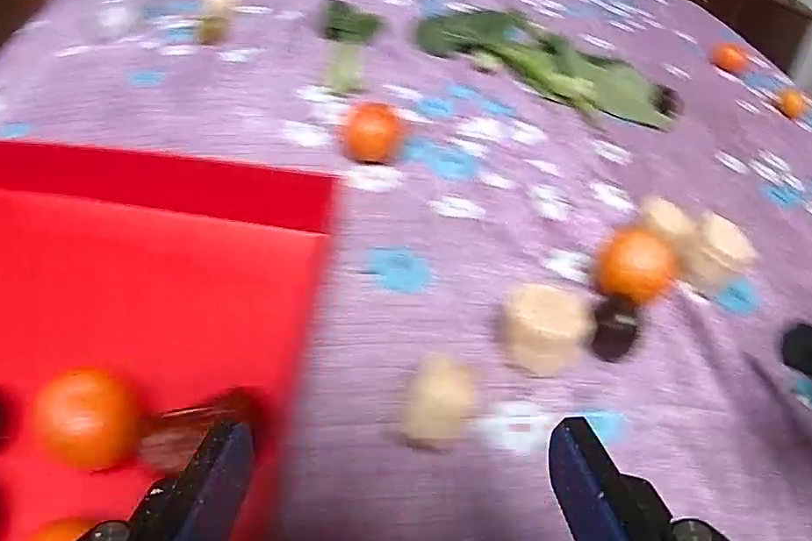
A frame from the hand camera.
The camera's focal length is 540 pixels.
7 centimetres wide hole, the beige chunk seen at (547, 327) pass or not yes
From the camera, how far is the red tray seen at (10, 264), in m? I'd estimate 0.203 metres.
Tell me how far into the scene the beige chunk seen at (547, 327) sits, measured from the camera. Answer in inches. Around 7.5 inches.
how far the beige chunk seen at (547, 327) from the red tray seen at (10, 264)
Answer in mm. Close to 236 millimetres.
